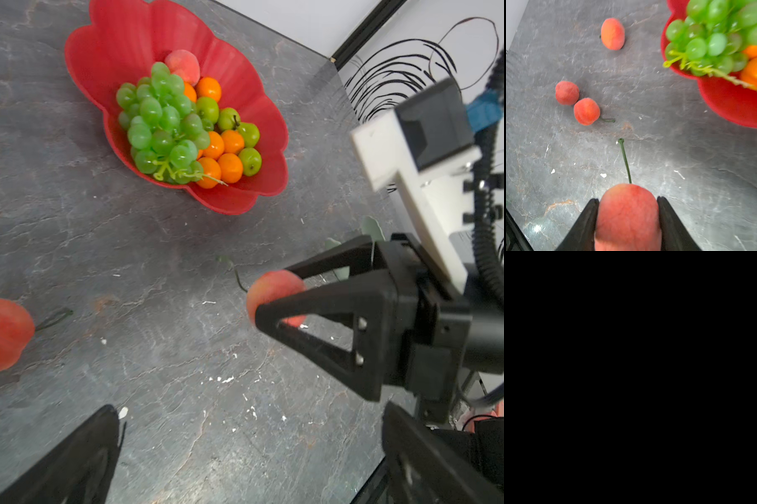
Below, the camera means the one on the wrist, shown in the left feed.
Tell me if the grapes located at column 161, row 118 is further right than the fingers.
no
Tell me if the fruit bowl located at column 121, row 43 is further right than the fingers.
no
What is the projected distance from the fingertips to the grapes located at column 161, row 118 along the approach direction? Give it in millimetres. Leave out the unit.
209
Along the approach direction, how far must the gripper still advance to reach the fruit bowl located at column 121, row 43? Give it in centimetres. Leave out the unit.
30.2
